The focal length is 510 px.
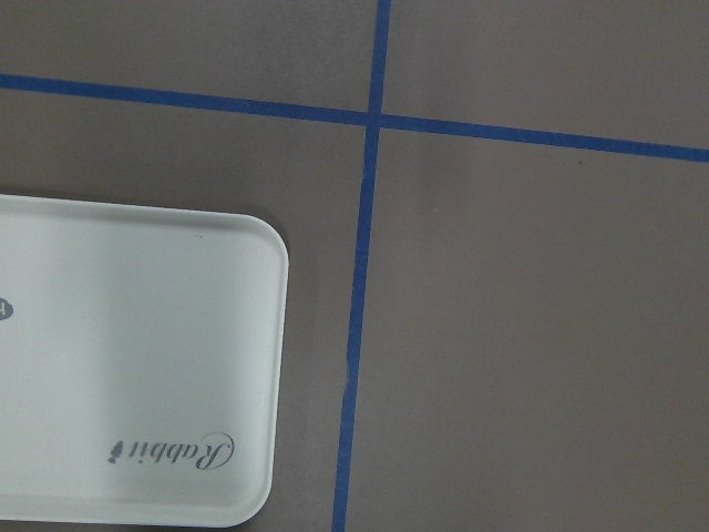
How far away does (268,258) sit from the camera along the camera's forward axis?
37.5 centimetres

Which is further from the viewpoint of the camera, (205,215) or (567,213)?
(567,213)

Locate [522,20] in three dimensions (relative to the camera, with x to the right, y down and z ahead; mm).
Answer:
(129, -187, 392)

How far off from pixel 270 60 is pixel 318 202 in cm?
10.9

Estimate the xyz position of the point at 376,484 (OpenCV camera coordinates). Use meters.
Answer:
(0.016, 0.169, 0.390)

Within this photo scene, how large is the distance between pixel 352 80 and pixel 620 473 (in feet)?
1.228

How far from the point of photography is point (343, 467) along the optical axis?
0.388 m

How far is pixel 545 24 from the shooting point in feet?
1.291

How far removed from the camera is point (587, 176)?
400 millimetres

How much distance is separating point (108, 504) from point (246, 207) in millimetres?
237

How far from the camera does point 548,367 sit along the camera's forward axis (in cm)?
40.1

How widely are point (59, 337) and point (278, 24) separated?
276 mm

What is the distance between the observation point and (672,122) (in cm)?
40.5

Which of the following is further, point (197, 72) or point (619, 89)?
point (619, 89)

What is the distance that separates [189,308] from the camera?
1.217 ft

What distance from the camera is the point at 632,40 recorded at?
40.0 cm

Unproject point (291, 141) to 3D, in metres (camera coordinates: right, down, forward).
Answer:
(-0.046, -0.091, 0.378)

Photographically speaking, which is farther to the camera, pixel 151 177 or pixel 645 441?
pixel 645 441

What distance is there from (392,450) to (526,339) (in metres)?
0.134

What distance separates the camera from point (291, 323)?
38.0 centimetres

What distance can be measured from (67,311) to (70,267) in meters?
0.032
